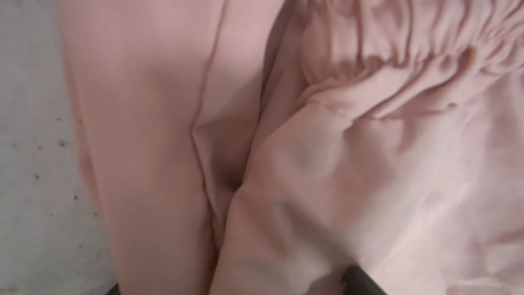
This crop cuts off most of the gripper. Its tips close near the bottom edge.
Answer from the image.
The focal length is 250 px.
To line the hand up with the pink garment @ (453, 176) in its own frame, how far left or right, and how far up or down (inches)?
To center the pink garment @ (453, 176) on the tool axis, the gripper moves 3.2 inches right and 1.3 inches up.
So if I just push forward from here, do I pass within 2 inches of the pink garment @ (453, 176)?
No
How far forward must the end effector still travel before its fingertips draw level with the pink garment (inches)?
The pink garment lies ahead of the gripper tips, along the gripper axis, by 0.7 inches.
